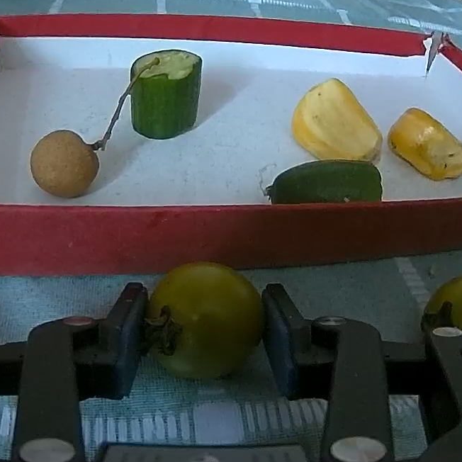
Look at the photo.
Which would survive longer if the image were gradually cropped from the right: the cucumber stub near x=167, y=88 or the brown round fruit near x=65, y=166?
Answer: the brown round fruit
If a loop walks image rows from top to bottom, which of the green tomato near x=215, y=310 or the cucumber stub near x=167, y=88 does it hit first?
Answer: the cucumber stub
Tapping the cucumber stub near x=167, y=88 on its left side as the camera sees it: will that move the cucumber stub near x=167, y=88 away from the brown round fruit near x=65, y=166?
Answer: yes
In 'the cucumber stub near x=167, y=88 is ___ the camera than the green tomato near x=215, y=310', which phrase, farther from or closer to, would make the sentence right?
Answer: farther from
